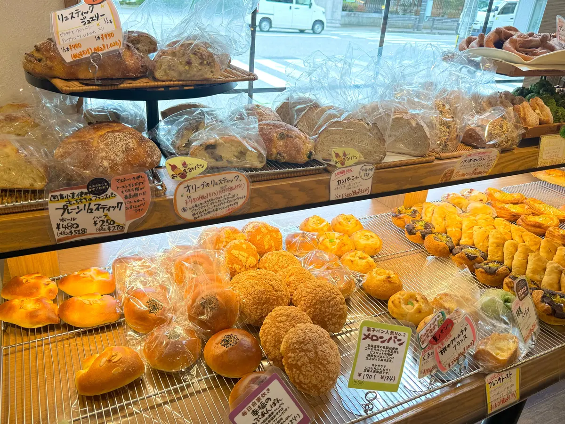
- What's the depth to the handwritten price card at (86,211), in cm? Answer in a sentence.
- The z-distance from the camera to the handwritten price card at (86,211) is 67.7 cm.
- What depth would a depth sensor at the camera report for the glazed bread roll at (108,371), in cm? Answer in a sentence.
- The distance from the camera to the glazed bread roll at (108,371) comes out to 84.3 cm.
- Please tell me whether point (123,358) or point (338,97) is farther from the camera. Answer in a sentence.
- Comparing point (123,358) with point (338,97), the object at greater depth is point (338,97).
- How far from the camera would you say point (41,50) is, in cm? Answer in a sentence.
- Point (41,50) is at a depth of 73.4 cm.
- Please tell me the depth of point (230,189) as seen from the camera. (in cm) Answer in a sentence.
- The estimated depth of point (230,189) from the camera is 76.0 cm.
